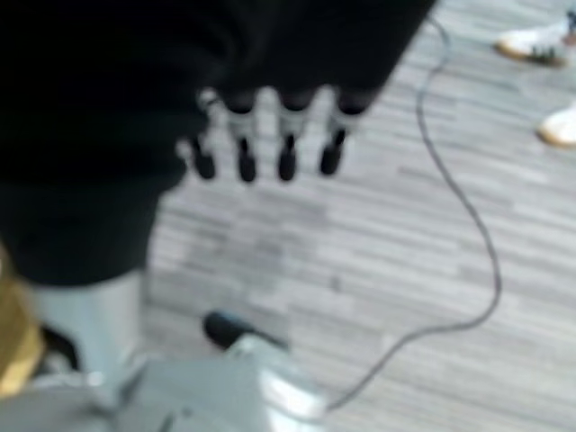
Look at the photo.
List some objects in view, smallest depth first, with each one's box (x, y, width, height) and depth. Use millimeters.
- white sneaker: [537, 101, 39, 47]; 825 mm
- white sneaker: [495, 19, 76, 47]; 951 mm

